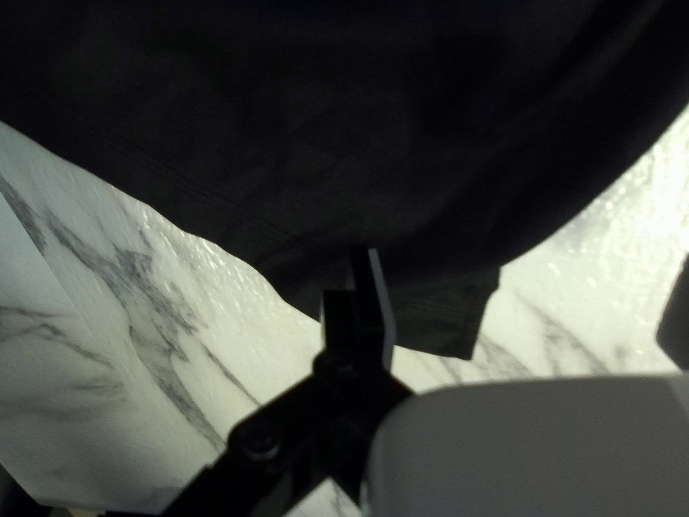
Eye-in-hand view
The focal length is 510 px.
[INFO] lens-to-point at (178, 389) distance: 28.0cm
[INFO] spatial distance the point at (447, 196) to the point at (178, 389): 18.4cm
[INFO] camera-to-point at (89, 472) distance: 35.3cm
[INFO] depth reading for the point at (447, 196): 18.3cm
[INFO] camera-to-point at (138, 343) distance: 26.3cm
[INFO] the point at (61, 212) z-depth: 22.1cm
[INFO] measured depth of the point at (396, 436): 7.7cm
[INFO] camera-to-point at (646, 356) distance: 21.4cm
